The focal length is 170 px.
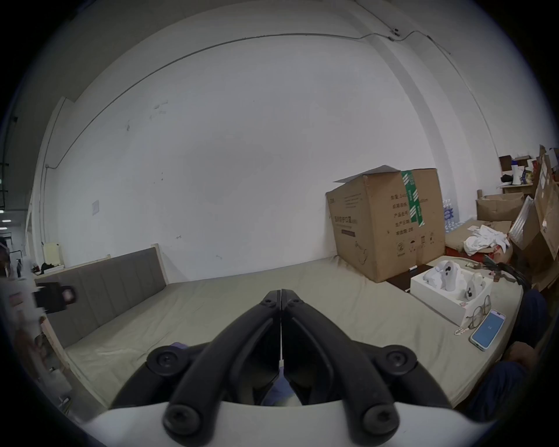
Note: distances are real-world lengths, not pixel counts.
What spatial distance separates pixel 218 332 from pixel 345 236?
2.871 ft

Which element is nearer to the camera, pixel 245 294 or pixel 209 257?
pixel 245 294

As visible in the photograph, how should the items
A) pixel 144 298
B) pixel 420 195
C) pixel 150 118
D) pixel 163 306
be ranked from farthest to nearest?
pixel 150 118, pixel 144 298, pixel 163 306, pixel 420 195

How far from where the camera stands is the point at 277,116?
1209 mm

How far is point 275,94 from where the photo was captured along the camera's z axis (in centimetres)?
119.8

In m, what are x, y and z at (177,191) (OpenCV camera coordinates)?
(-0.873, -0.272, 1.222)

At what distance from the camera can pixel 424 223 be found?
2.031ft

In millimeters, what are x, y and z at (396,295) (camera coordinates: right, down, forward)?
(451, 277, 497)

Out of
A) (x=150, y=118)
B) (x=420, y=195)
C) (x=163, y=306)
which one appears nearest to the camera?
(x=420, y=195)

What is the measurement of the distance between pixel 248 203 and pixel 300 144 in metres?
0.63

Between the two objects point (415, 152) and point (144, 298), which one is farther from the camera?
point (415, 152)

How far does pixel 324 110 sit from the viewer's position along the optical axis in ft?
3.96

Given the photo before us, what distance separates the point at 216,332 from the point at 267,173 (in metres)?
1.09

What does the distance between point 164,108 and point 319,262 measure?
2131 millimetres

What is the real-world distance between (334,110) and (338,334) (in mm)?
1632

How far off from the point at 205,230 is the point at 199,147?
2.354 ft

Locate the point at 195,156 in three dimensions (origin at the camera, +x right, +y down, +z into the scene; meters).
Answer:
(-0.716, -0.573, 1.214)

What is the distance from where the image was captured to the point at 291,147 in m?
1.22

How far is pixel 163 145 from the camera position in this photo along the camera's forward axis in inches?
47.35

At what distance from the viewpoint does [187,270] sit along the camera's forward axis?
1246mm

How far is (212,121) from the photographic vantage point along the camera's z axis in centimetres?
120.4

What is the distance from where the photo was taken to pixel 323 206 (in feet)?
4.07

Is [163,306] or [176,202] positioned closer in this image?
[163,306]
